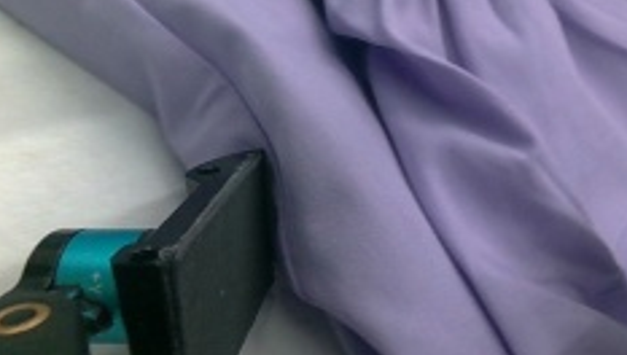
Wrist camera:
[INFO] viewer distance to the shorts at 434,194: 96 millimeters
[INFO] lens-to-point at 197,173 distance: 83 millimeters
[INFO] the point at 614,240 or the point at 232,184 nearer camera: the point at 232,184
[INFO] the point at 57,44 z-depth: 117 millimeters
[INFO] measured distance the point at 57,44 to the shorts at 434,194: 75 millimeters
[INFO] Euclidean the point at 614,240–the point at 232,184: 68 millimeters
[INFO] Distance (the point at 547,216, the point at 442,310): 28 millimeters
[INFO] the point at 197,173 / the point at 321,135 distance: 23 millimeters
